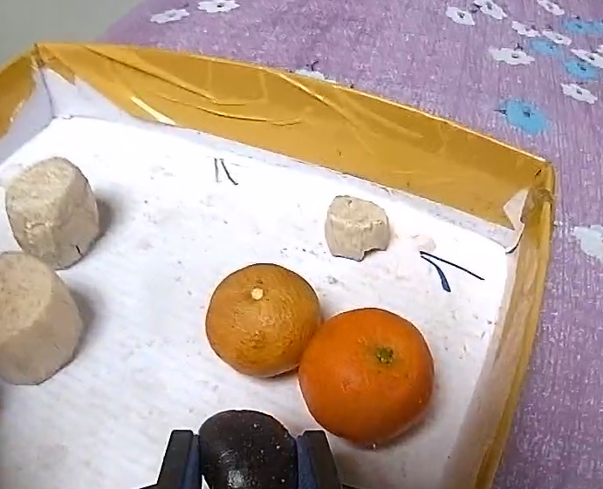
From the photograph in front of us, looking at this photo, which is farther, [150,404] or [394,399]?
[150,404]

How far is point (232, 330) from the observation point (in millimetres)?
139

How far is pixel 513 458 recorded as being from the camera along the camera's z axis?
0.14 meters

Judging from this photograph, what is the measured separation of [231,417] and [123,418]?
4.2cm

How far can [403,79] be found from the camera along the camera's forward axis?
0.871 ft

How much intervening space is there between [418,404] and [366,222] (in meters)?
0.07

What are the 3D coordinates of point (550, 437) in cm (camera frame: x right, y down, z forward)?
(7.5, 5.4, 13.9)

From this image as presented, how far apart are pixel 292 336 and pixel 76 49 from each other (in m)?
0.17

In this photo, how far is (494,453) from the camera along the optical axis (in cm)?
9.9

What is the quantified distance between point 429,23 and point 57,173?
241 millimetres

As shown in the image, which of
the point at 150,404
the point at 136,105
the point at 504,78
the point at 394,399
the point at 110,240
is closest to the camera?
the point at 394,399

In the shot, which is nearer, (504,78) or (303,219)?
(303,219)

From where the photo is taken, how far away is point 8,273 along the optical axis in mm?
144

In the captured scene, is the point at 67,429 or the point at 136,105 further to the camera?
the point at 136,105

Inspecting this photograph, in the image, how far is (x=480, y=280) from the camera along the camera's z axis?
17.6 cm

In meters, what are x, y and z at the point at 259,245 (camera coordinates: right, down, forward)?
(-0.015, 0.000, 0.186)

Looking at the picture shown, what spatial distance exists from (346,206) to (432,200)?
0.111 ft

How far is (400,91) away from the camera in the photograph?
0.845 ft

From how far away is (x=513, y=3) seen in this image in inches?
13.09

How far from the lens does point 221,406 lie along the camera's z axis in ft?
0.48

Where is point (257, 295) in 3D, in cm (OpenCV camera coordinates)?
(-1.1, 1.3, 14.0)

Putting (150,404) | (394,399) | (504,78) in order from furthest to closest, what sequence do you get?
(504,78) > (150,404) > (394,399)
